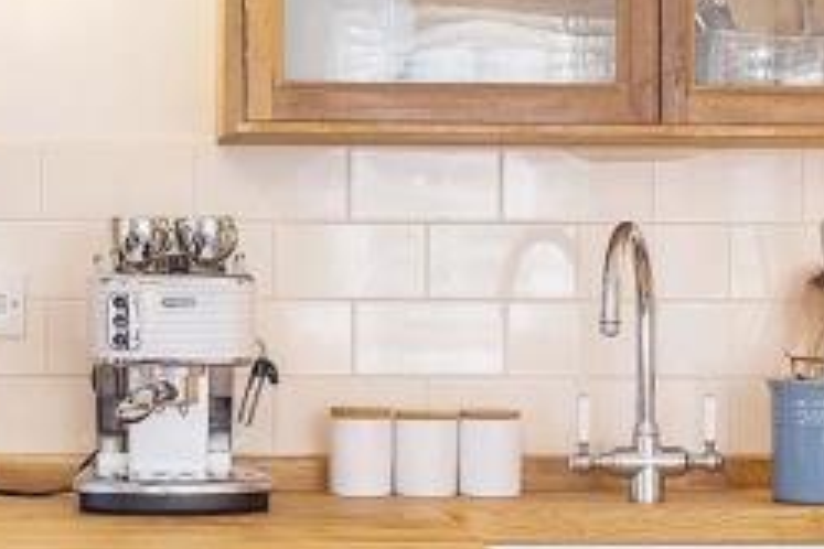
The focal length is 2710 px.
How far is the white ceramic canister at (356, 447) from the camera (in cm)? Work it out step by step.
Edge pixels: (360, 407), (360, 499)
Real size ≈ 11.1 cm
Size in pixels = 499 − 407 = 92 px
Depth = focal length × real size / size in pixels = 2710 × 11.1 / 92 = 327.0 cm
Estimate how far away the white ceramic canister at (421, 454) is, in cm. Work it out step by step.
Edge pixels: (425, 410), (425, 499)
Real size ≈ 10.8 cm
Size in pixels = 499 − 410 = 89 px
Depth = focal length × real size / size in pixels = 2710 × 10.8 / 89 = 328.9 cm
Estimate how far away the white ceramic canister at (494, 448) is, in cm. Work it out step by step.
Edge pixels: (491, 408), (491, 499)
Real size ≈ 10.9 cm
Size in pixels = 499 − 408 = 91 px
Depth = focal length × real size / size in pixels = 2710 × 10.9 / 91 = 324.6 cm
